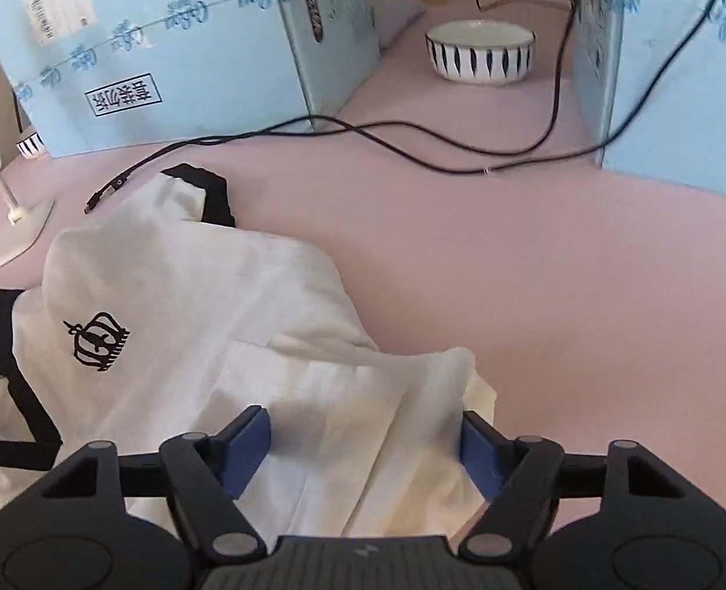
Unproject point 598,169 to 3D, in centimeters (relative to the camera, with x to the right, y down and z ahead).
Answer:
(17.6, -9.6, 28.3)

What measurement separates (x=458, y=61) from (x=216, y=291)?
1.019 ft

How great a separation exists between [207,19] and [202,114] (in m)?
0.11

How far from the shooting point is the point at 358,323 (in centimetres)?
17.7

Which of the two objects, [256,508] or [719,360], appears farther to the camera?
[719,360]

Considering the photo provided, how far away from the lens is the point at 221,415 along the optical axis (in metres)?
0.15

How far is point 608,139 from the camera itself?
259 millimetres

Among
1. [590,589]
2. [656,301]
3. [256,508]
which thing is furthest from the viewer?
[656,301]

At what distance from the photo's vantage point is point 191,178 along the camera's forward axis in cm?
32.5

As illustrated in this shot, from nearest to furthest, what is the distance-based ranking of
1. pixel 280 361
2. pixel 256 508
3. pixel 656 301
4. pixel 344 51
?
1. pixel 256 508
2. pixel 280 361
3. pixel 656 301
4. pixel 344 51

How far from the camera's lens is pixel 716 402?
0.520ft

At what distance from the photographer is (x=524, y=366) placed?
195 mm

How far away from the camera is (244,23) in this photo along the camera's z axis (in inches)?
11.69

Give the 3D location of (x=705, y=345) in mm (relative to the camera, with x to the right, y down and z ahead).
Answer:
(184, 25, 179)

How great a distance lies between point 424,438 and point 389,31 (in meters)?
0.57

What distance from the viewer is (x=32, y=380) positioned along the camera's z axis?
22.3cm

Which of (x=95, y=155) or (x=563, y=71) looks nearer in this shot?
(x=563, y=71)

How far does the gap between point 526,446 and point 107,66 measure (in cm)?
51.0

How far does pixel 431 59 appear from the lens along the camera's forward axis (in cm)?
39.5

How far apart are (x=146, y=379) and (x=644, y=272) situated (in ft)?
0.95

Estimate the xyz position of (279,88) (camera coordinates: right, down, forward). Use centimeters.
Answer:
(-7.2, -17.8, 34.2)

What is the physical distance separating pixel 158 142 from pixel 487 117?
35.4cm

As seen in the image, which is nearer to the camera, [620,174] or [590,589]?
[590,589]
